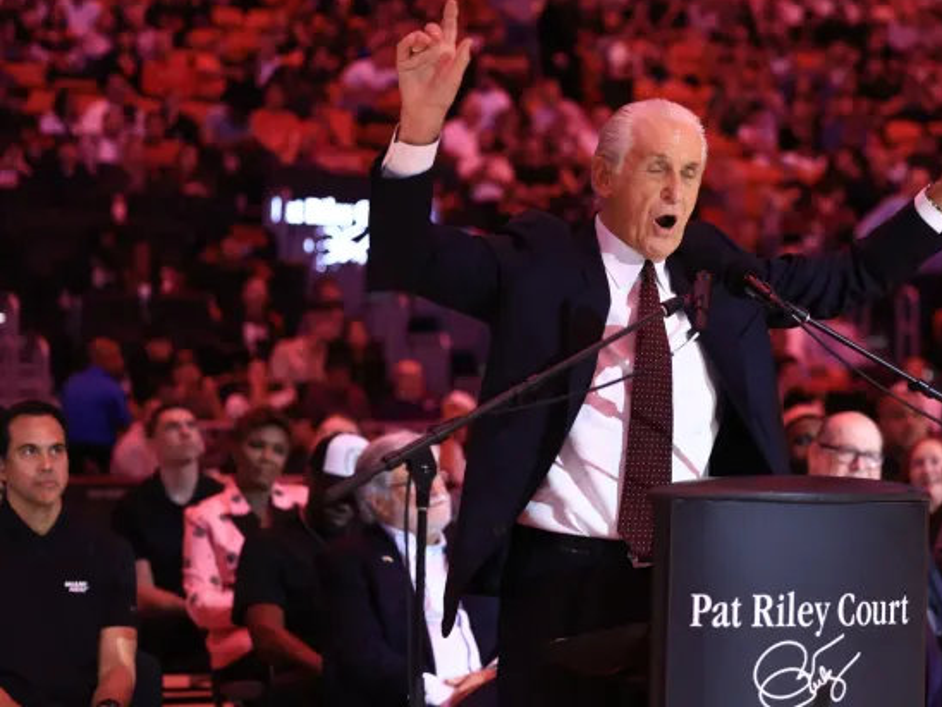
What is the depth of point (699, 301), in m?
6.449
